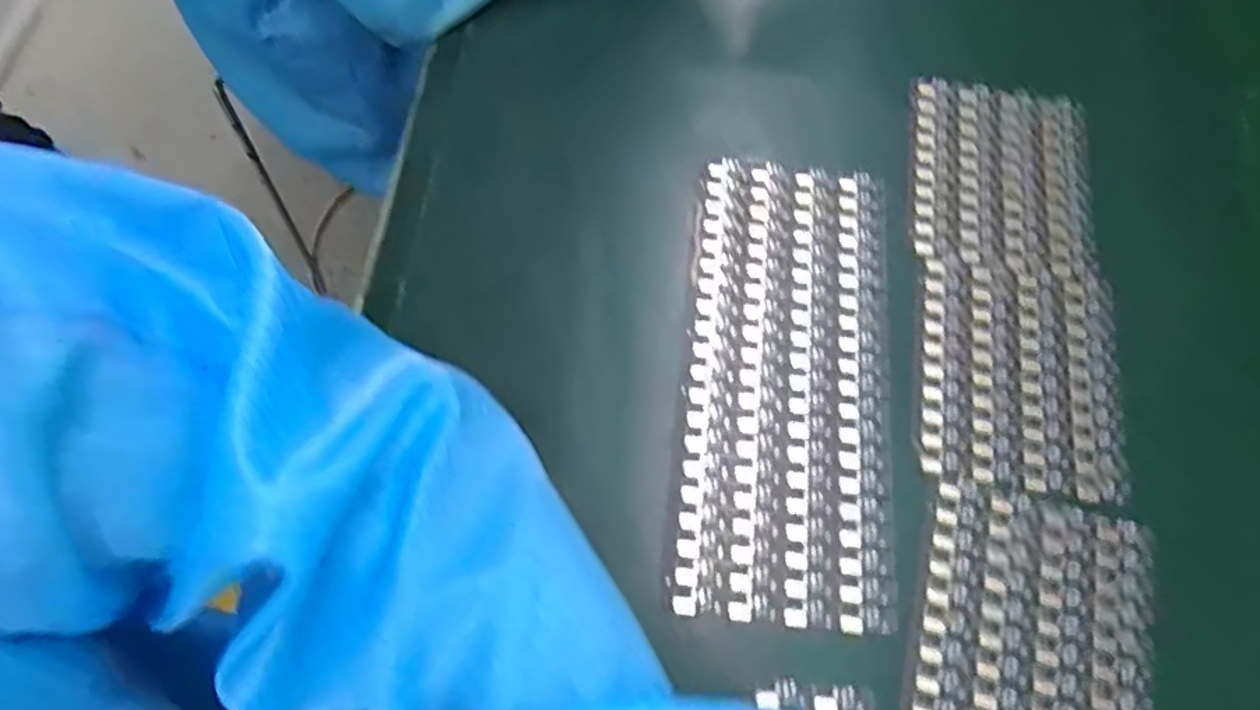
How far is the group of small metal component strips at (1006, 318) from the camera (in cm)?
35.5
